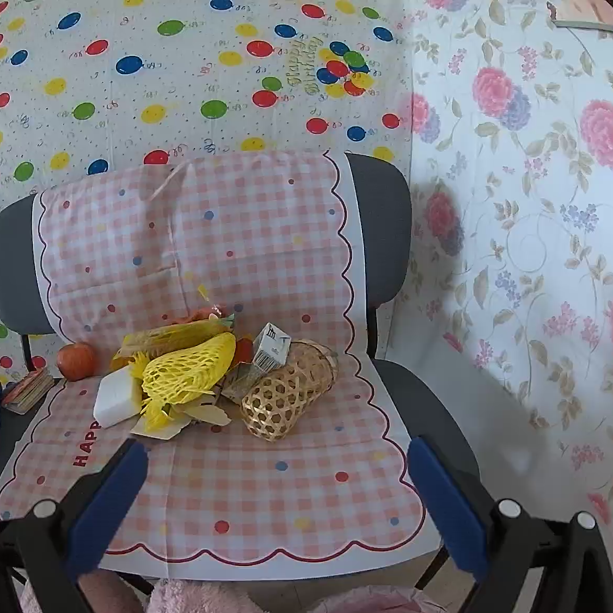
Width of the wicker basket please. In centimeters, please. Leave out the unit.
6.6

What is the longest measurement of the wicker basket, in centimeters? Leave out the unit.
15.4

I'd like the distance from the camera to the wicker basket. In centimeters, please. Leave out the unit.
38.5

